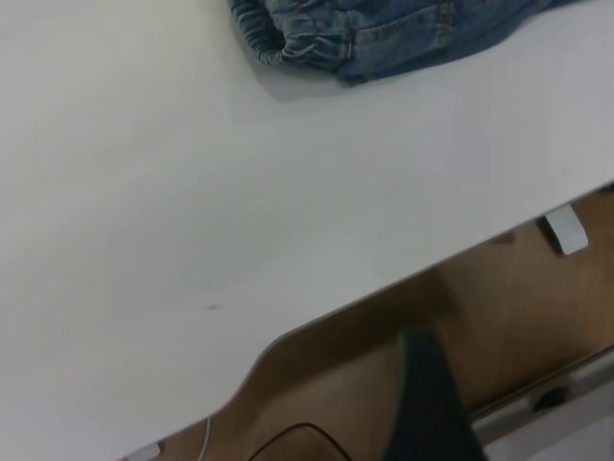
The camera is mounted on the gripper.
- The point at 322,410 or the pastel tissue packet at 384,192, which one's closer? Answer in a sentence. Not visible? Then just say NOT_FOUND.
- NOT_FOUND
- Say the depth of the point at 217,403. I need it in millimeters. Tell me briefly.
- Close to 373 mm.
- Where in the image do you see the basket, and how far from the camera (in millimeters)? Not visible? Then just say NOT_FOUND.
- NOT_FOUND
- Distance from camera to the pants at 413,30: does it exceed 200 mm? True or false? Not visible? Then just say NOT_FOUND.
- true
- What depth would a depth sensor at the camera report for the point at 118,99 in millimeters? Answer in a sentence.
- Its depth is about 439 mm.
